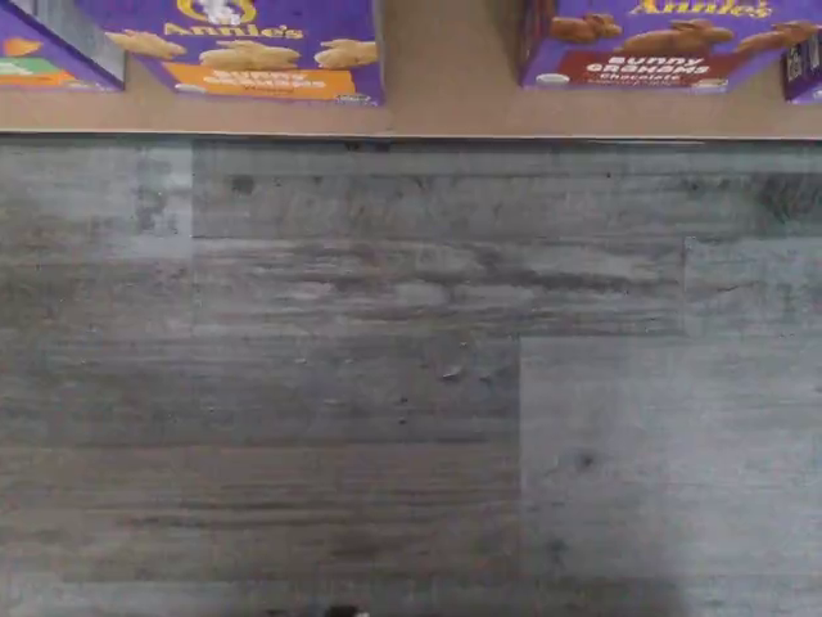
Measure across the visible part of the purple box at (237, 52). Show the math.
Physical size ≈ 13.2 cm
Opposite edges: (131, 52), (378, 52)
Size in pixels = 378 − 131 = 247 px
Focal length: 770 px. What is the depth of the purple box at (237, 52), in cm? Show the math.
Depth = focal length × physical size / size in pixels = 770 × 13.2 / 247 = 41.1 cm
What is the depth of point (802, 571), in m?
0.600
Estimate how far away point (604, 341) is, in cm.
59.3
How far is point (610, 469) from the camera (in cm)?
59.6
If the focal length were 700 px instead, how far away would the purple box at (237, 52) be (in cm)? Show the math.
Depth = focal length × physical size / size in pixels = 700 × 13.2 / 247 = 37.4 cm
